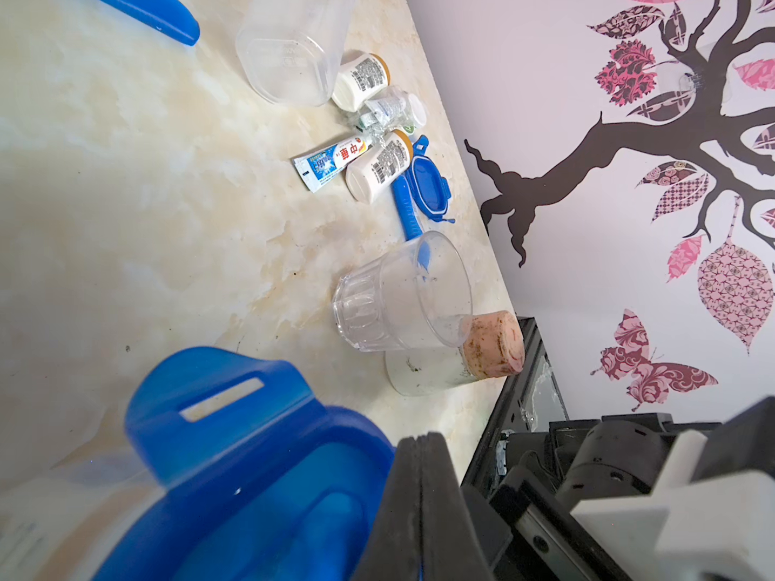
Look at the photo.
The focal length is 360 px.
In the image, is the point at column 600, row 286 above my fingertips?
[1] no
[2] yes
2
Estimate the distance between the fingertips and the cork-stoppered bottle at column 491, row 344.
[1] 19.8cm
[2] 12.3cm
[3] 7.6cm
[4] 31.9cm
1
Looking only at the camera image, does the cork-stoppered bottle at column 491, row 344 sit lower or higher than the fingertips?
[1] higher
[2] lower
1
